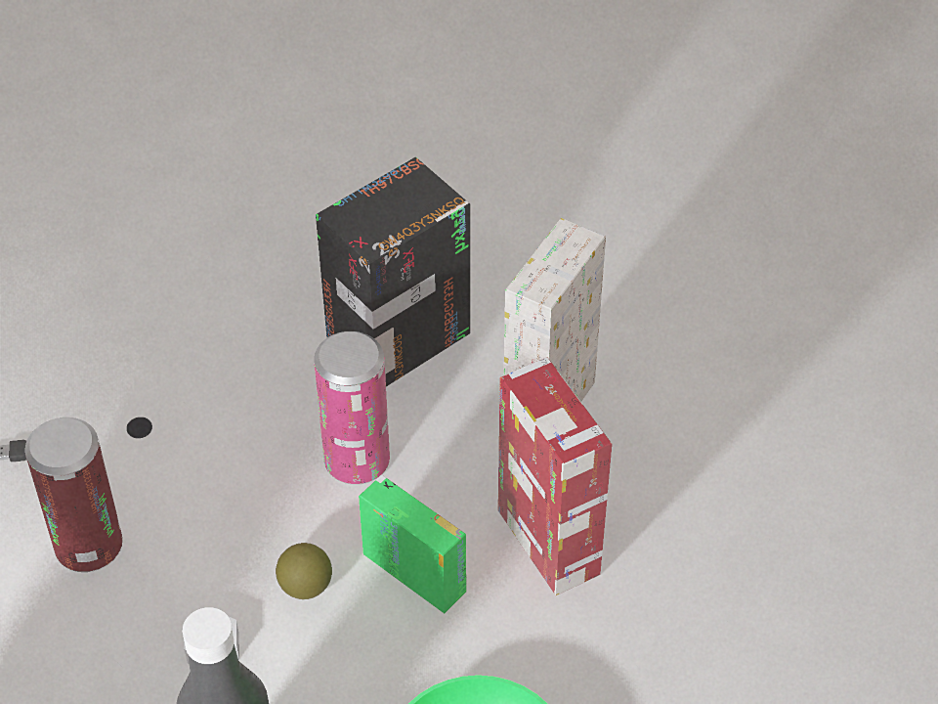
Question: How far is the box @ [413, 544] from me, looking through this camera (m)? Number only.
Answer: 1.42

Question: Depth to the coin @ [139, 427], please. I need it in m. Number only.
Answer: 1.57

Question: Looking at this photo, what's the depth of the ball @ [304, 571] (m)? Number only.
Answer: 1.44

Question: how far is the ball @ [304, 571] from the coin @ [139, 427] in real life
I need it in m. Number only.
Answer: 0.22

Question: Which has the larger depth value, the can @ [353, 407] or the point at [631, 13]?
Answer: point at [631, 13]

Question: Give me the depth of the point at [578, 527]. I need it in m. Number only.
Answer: 1.41

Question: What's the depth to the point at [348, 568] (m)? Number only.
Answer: 1.48

